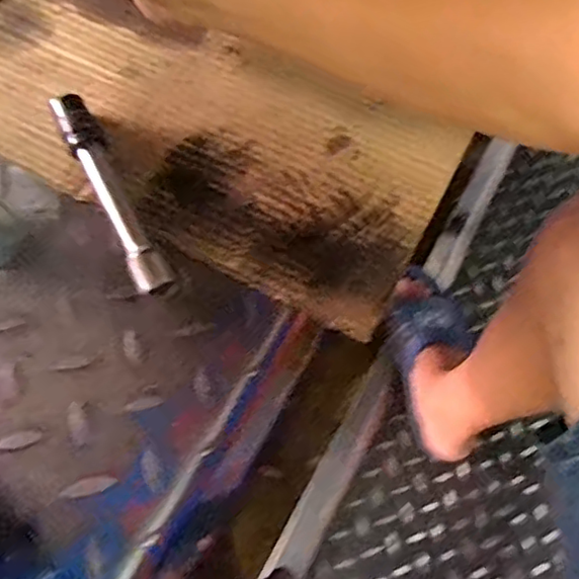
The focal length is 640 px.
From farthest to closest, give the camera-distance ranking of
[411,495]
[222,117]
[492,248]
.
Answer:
[492,248], [411,495], [222,117]

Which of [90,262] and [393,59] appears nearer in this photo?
[393,59]

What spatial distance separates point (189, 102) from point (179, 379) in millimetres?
187

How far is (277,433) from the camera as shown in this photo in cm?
106.4

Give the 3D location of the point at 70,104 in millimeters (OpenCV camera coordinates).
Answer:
(-137, -116, 396)

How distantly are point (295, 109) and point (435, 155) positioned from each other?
0.097 metres

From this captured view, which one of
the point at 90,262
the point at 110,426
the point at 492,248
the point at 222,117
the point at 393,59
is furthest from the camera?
the point at 492,248

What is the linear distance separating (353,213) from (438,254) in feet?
2.265

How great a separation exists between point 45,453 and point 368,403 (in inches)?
25.13

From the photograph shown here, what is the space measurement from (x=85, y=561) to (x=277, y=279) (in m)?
0.171

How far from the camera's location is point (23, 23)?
443 millimetres

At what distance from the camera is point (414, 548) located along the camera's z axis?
86.1 centimetres

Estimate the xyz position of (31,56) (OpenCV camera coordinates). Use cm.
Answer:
(-17.7, -16.1, 43.6)

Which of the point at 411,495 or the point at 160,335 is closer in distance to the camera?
the point at 160,335

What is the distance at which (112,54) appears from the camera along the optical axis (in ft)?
1.423

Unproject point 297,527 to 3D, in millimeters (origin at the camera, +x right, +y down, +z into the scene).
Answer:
(10, 317, 865)

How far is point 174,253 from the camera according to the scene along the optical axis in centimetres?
37.1

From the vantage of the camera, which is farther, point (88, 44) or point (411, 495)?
point (411, 495)

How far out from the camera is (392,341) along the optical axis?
0.929 m

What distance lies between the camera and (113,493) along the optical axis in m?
0.325

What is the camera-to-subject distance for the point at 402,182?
0.391m

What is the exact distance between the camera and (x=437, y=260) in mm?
1042
